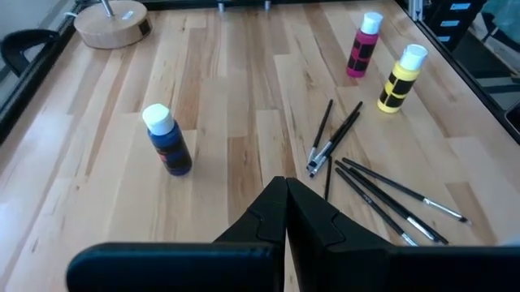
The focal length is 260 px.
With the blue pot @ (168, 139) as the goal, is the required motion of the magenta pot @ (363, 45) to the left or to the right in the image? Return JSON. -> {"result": "left"}
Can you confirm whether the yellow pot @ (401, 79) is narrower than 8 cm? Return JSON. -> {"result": true}
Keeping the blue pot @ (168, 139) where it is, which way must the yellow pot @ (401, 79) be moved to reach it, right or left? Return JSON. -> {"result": "left"}
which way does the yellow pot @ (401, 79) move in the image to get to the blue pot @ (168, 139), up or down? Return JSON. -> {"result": "down"}
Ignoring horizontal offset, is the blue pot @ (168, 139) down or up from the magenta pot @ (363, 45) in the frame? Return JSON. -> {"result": "down"}
